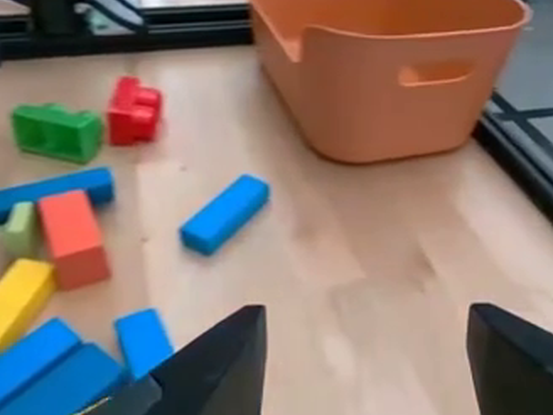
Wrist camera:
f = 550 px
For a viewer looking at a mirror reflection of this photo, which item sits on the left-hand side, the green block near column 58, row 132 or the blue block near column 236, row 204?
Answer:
the blue block
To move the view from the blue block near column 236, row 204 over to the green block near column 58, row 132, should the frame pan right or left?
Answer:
left
